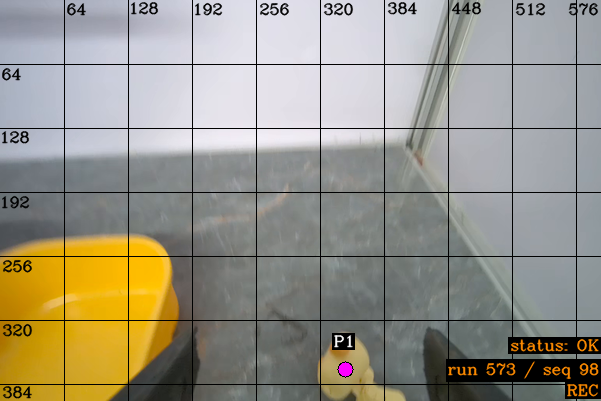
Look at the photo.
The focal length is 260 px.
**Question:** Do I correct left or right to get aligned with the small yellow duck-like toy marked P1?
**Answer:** The small yellow duck-like toy marked P1? right.

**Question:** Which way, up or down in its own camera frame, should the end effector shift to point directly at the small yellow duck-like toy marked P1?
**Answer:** Nudge it down.

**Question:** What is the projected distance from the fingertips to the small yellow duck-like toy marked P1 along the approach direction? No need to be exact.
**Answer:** I'd say 6 cm.

